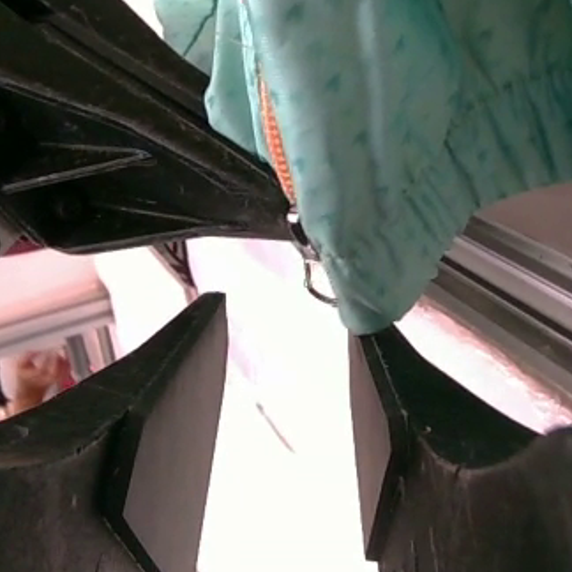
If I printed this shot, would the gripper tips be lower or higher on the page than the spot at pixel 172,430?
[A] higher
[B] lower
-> A
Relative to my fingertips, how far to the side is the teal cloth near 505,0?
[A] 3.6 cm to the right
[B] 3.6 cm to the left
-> A
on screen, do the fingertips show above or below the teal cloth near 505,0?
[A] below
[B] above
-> A
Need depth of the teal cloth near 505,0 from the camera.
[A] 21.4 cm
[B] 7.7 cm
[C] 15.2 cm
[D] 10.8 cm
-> D
